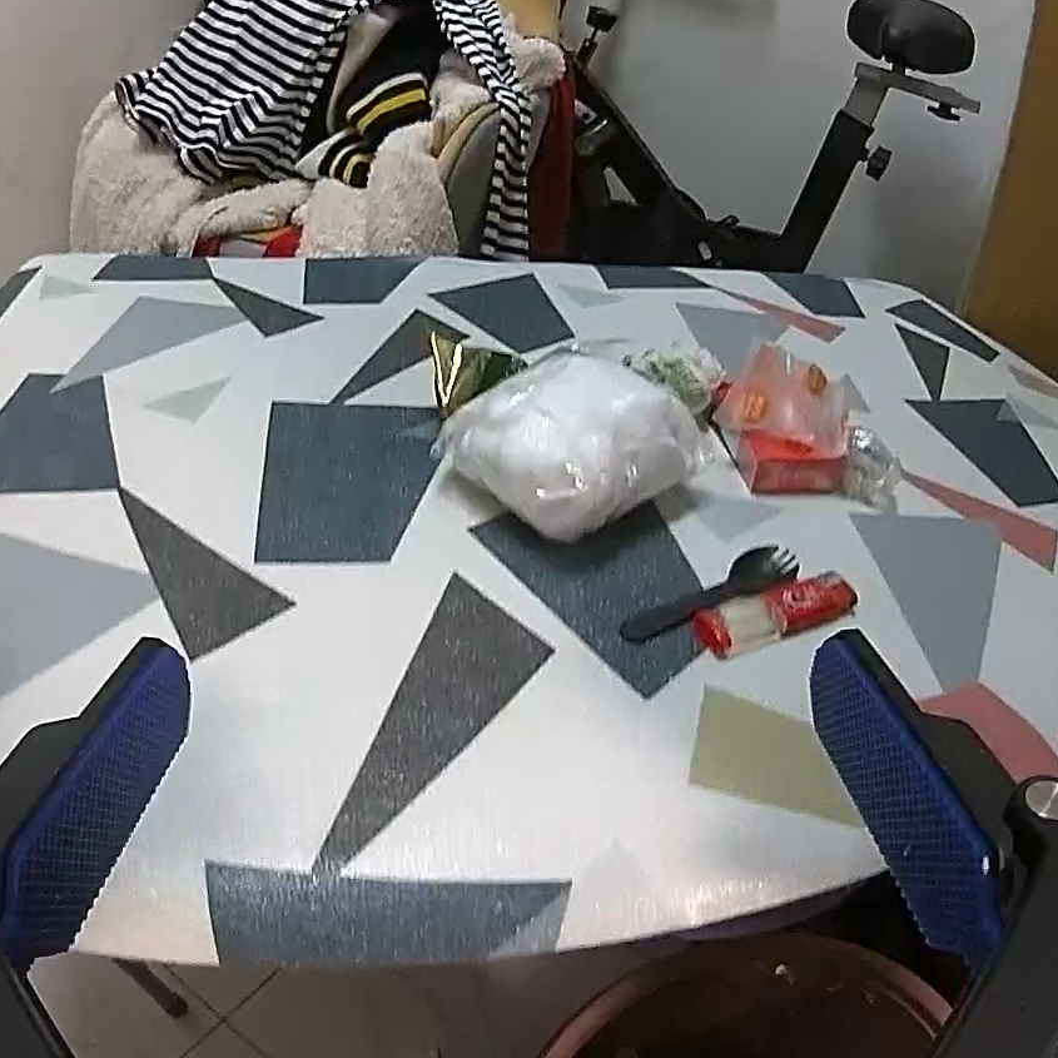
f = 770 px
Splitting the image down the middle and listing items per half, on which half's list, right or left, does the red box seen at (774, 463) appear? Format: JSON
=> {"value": "right"}
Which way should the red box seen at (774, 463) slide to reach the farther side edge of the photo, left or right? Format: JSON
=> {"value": "left"}
